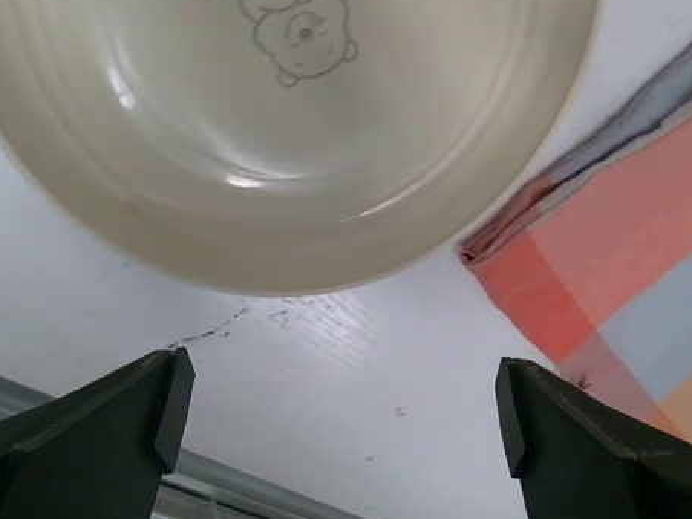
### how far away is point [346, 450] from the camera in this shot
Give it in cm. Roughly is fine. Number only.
34

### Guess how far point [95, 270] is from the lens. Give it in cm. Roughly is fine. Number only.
24

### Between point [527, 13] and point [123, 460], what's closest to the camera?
point [123, 460]

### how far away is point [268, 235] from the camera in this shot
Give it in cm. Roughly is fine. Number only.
25

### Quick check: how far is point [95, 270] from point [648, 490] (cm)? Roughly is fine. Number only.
22

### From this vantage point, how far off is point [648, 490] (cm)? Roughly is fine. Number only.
7

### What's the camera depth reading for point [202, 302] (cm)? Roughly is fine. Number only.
26

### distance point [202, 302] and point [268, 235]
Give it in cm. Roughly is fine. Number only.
4

